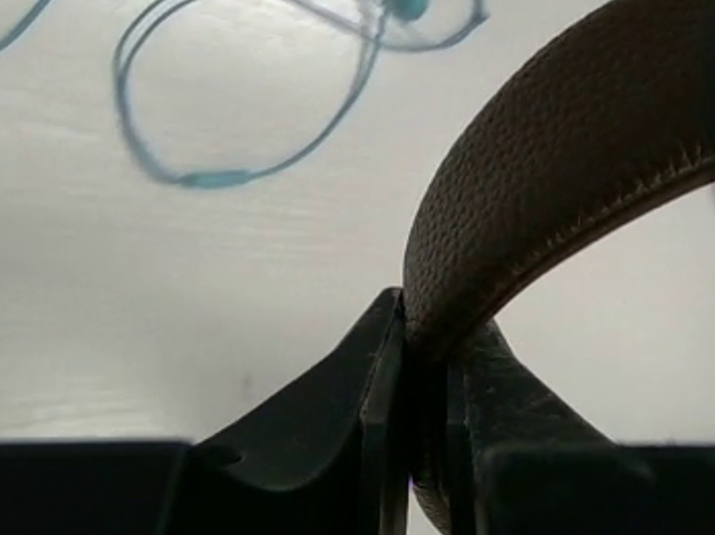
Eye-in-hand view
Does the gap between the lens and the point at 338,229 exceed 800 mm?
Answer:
no
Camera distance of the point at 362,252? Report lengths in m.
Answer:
approx. 0.370 m
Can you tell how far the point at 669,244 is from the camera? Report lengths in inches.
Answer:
approx. 19.3 in
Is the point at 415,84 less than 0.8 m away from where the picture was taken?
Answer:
yes
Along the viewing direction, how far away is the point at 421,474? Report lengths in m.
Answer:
approx. 0.123 m
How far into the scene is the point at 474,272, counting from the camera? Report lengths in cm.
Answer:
approx. 10.1 cm
